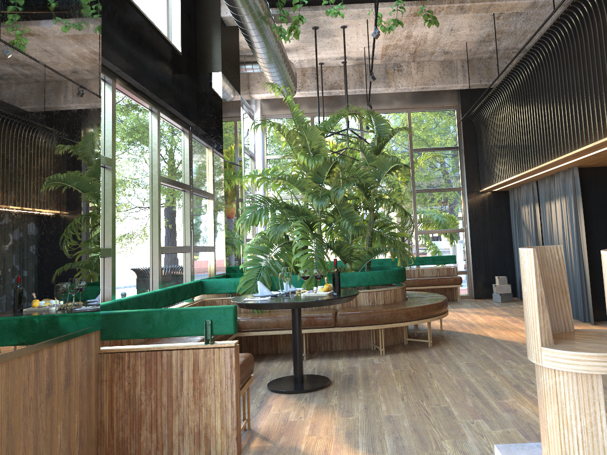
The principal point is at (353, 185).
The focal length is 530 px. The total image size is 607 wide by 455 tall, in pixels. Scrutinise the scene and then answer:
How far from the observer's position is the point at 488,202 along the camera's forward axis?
10.1 meters

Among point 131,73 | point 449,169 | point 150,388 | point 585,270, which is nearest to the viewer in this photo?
point 150,388

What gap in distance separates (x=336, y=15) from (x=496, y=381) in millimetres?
3903

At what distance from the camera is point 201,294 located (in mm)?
5827

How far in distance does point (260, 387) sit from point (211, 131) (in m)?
3.05

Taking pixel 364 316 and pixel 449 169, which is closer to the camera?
pixel 364 316

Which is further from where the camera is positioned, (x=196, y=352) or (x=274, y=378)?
(x=274, y=378)

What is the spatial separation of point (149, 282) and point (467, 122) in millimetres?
7111

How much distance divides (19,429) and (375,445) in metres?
1.81

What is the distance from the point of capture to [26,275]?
2404 mm

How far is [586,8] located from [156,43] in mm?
4225

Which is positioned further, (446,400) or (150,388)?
(446,400)

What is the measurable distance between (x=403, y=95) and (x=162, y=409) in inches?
330

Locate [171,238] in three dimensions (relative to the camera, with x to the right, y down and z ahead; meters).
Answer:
(-1.92, 0.56, 5.54)

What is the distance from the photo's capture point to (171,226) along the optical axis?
5557mm

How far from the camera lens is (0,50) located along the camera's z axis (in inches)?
90.4

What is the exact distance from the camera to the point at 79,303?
285 centimetres

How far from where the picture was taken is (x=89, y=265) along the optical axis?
2971 mm

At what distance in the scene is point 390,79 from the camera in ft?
31.9

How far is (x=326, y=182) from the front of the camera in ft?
34.1

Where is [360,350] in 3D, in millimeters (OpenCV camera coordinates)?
(79, 1806, 5758)

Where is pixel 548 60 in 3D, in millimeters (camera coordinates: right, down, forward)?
(2386, -1536, 6450)

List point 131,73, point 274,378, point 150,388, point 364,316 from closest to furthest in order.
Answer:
1. point 150,388
2. point 131,73
3. point 274,378
4. point 364,316
